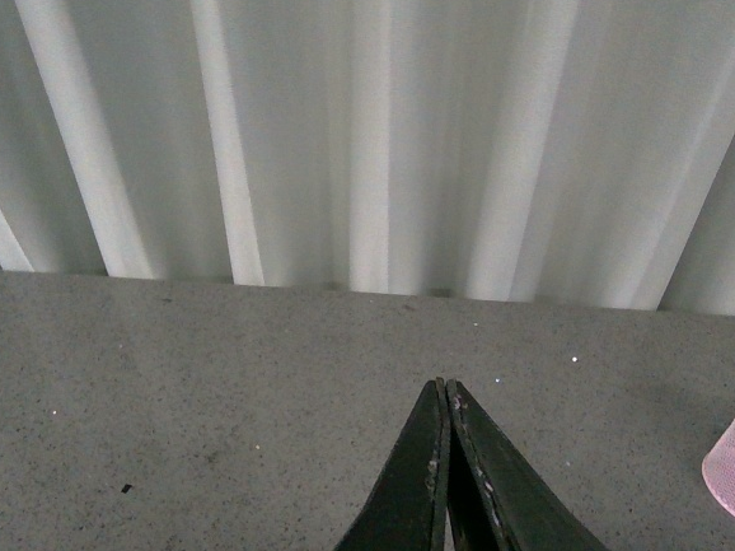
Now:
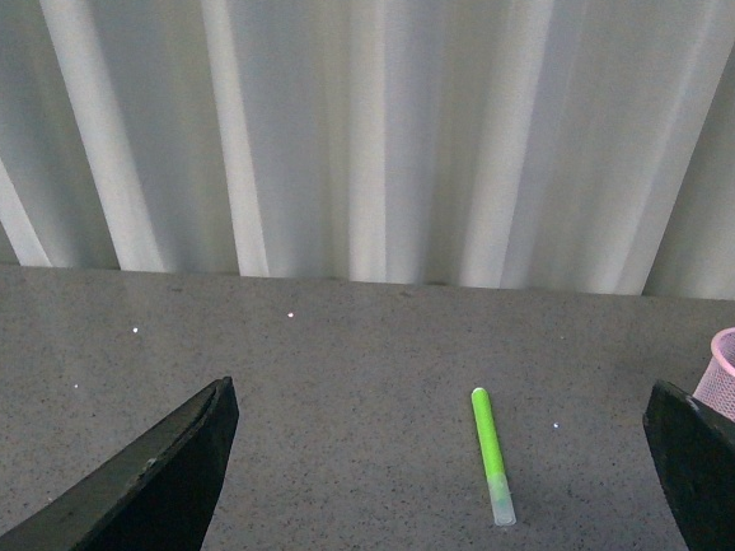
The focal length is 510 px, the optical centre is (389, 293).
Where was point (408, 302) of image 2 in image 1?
[411, 316]
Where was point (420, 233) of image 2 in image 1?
[425, 243]
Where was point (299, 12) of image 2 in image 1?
[297, 4]
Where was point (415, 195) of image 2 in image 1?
[420, 203]
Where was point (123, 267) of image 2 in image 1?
[111, 273]
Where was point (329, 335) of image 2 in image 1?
[327, 354]
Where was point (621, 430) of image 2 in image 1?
[638, 470]
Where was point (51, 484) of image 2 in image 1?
[22, 530]
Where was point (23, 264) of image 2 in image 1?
[4, 268]
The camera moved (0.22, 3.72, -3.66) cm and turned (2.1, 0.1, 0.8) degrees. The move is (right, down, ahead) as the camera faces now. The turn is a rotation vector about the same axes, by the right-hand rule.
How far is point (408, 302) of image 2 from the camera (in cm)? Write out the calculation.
In image 1: (411, 316)
Lens distortion: small
Corrected for the turn = (411, 316) rotated by (-2.1, -0.1, -0.8) degrees = (411, 334)
Shift in y = 334 - 302 = 32 px
Pixels from centre = 334 - 293 = 41 px
Depth = (focal length · move down - pixels from centre · move ahead) / shift = (510 · 3.72 - 41 · (-3.66)) / 32 = (1897.2 - (-150.06)) / 32 = 2047.26 / 32 = 64.0 cm
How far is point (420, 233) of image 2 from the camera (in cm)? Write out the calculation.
In image 1: (425, 243)
Lens distortion: small
Corrected for the turn = (425, 243) rotated by (-2.1, -0.1, -0.8) degrees = (423, 261)
Shift in y = 261 - 233 = 28 px
Pixels from centre = 261 - 293 = -32 px
Depth = (focal length · move down - pixels from centre · move ahead) / shift = (510 · 3.72 - (-32) · (-3.66)) / 28 = (1897.2 - 117.12) / 28 = 1780.08 / 28 = 63.6 cm
